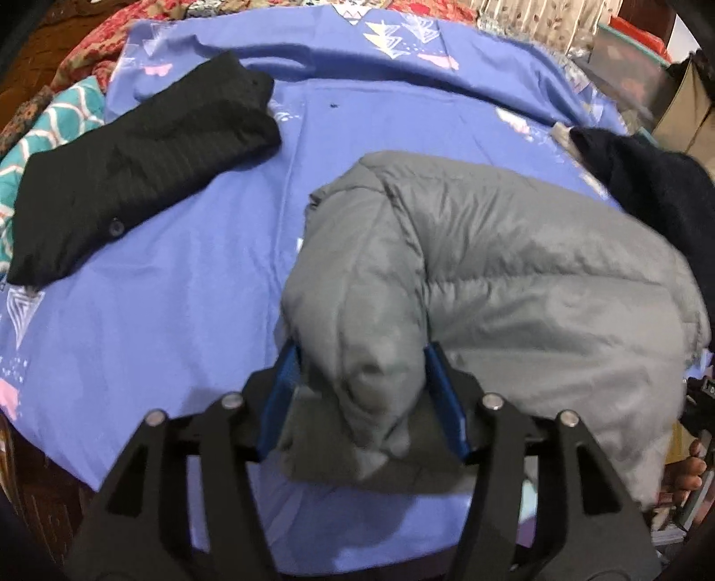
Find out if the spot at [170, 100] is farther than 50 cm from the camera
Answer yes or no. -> No.
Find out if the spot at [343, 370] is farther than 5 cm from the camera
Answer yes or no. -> Yes.
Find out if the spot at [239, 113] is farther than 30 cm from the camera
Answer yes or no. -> No.
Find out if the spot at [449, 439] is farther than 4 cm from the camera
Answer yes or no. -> Yes.
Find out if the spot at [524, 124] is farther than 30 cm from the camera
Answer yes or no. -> Yes.
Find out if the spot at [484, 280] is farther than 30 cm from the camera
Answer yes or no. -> No.
